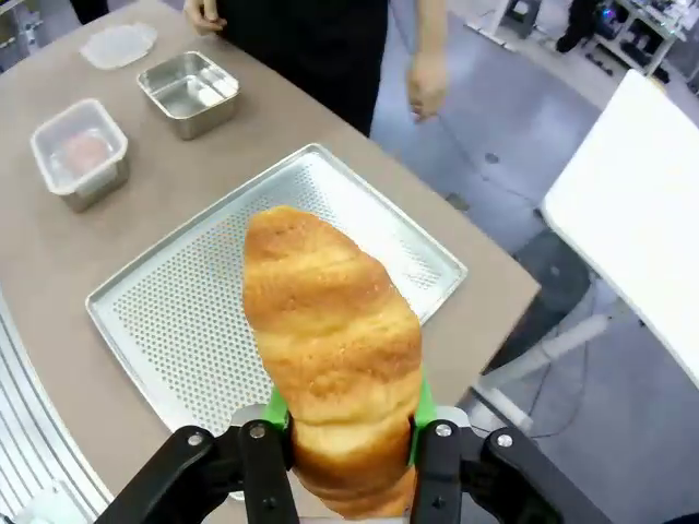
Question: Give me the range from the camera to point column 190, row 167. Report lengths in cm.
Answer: 55 cm

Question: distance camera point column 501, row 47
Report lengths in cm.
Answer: 271 cm

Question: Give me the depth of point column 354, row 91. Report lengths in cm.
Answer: 77 cm

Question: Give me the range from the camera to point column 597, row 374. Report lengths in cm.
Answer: 146 cm

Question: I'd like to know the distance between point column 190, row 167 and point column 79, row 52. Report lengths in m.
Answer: 0.54 m

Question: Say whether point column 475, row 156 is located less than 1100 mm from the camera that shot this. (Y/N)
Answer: N

